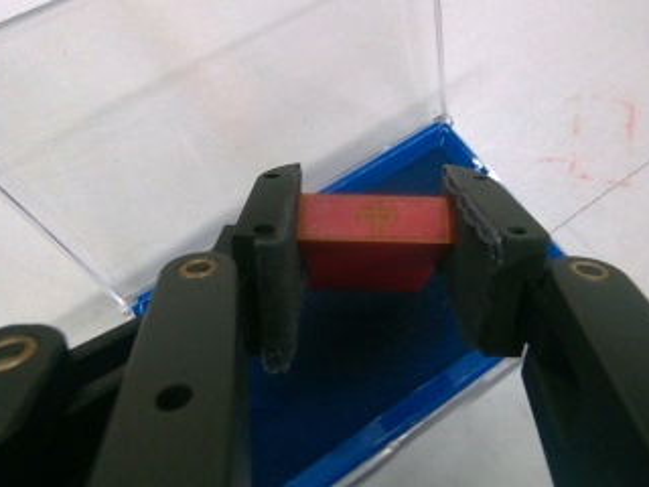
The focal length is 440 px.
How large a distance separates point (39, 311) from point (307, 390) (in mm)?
107

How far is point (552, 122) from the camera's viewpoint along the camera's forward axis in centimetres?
18.5

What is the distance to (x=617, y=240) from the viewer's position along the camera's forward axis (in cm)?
16.4

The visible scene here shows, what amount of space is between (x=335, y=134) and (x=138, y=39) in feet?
0.364

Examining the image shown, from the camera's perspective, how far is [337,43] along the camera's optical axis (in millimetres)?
208

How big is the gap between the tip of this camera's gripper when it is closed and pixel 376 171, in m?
0.060

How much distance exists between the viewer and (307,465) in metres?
0.129

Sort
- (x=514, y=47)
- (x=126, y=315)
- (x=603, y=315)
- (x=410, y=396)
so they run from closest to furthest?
(x=603, y=315), (x=410, y=396), (x=126, y=315), (x=514, y=47)

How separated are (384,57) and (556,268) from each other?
15.8 cm

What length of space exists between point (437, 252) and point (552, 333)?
0.034 m

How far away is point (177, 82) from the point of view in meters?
0.204

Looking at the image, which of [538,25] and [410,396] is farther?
[538,25]

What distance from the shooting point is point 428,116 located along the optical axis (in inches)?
7.50

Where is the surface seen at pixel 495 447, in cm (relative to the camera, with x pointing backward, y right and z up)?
(-14.0, 5.6, -6.6)

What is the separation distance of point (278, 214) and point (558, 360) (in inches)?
2.25

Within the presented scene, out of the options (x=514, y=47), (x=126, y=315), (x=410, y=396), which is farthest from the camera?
(x=514, y=47)

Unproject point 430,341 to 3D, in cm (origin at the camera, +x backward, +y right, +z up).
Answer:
(-14.0, 3.4, -3.2)

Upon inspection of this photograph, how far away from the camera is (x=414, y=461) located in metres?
0.140

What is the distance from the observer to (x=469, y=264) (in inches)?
3.54

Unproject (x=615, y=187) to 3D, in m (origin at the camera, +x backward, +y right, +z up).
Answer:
(-0.172, 0.118, 0.022)

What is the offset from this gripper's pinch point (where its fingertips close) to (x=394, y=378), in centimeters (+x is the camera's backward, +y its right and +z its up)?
(-2.9, 1.3, -4.7)

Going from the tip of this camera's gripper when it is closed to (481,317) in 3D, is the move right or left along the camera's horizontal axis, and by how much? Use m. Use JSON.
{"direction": "right", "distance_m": 0.022}

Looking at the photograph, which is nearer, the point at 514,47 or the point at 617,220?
the point at 617,220

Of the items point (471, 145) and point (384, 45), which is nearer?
point (471, 145)

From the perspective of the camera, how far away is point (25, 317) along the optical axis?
167 millimetres

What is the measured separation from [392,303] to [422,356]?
0.019 metres

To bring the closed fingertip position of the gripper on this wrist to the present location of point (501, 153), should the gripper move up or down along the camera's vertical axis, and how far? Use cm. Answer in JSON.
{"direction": "up", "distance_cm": 3.3}
